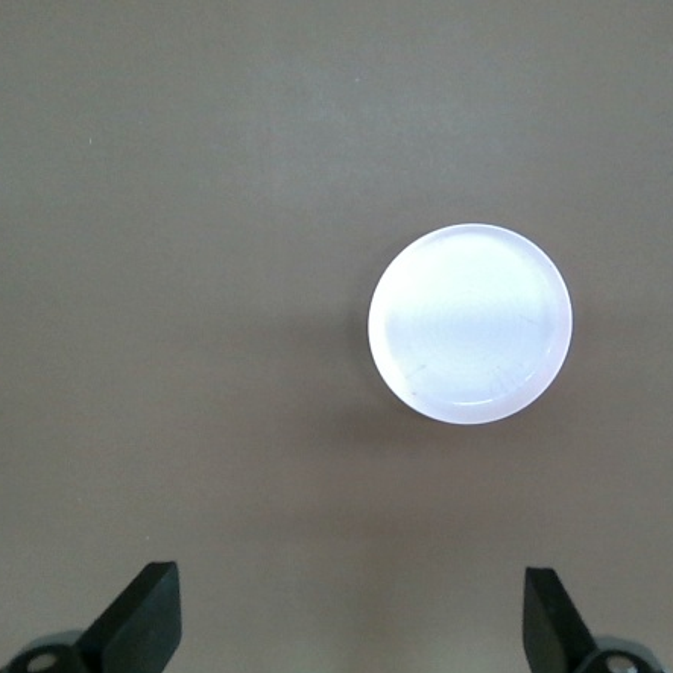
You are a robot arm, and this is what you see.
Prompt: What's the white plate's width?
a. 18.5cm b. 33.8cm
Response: a. 18.5cm

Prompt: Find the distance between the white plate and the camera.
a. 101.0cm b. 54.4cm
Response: b. 54.4cm

